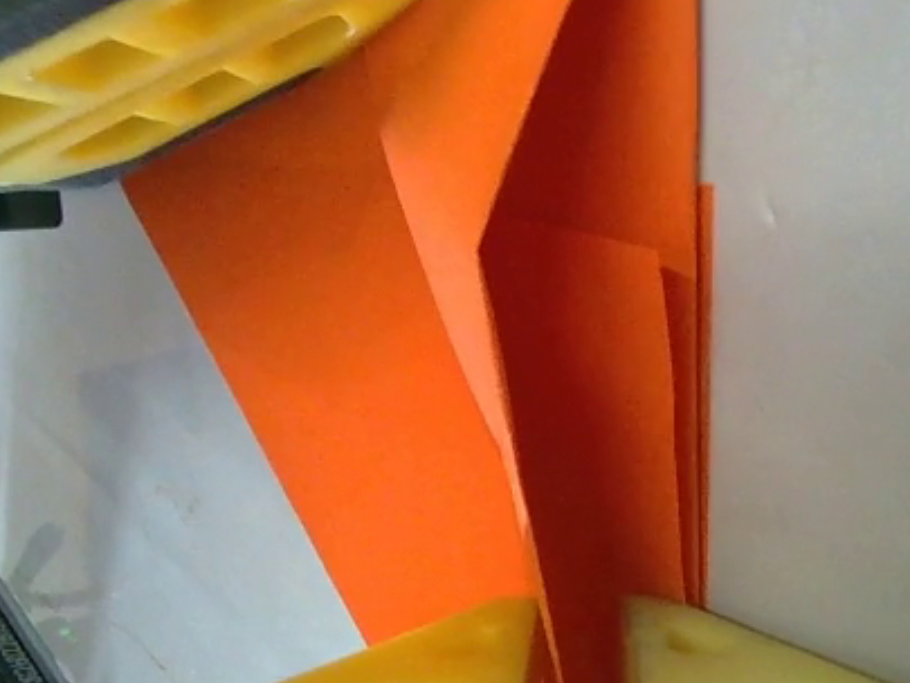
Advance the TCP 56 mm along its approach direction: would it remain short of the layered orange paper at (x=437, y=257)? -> nope
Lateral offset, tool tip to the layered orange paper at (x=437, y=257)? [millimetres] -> left 17 mm
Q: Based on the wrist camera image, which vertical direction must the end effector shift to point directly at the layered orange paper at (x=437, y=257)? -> up
